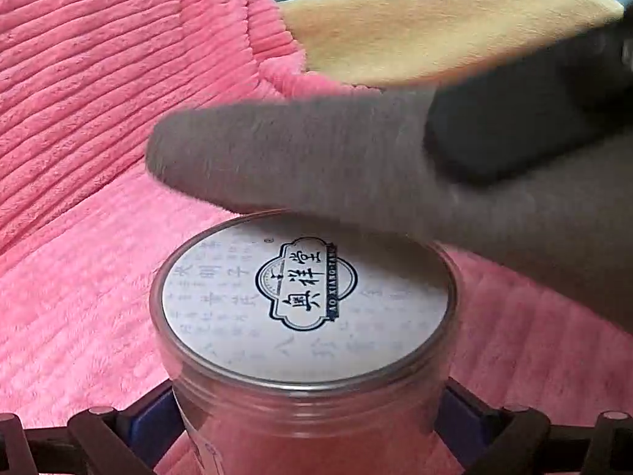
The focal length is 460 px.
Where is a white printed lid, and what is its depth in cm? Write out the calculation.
Pixel: (271, 298)
Endpoints: (163, 275), (436, 330)
Span in pixels = √((436 - 163)² + (330 - 275)²) = 278 px
Actual span ≈ 6.7 cm
Distance from the camera = focal length × actual span / span in pixels = 460 × 6.7 / 278 = 11.1 cm
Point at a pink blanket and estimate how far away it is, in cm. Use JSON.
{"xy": [10, 33], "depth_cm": 30.5}
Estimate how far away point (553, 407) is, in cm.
16.3
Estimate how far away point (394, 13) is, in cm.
48.5
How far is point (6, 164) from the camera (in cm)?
33.4
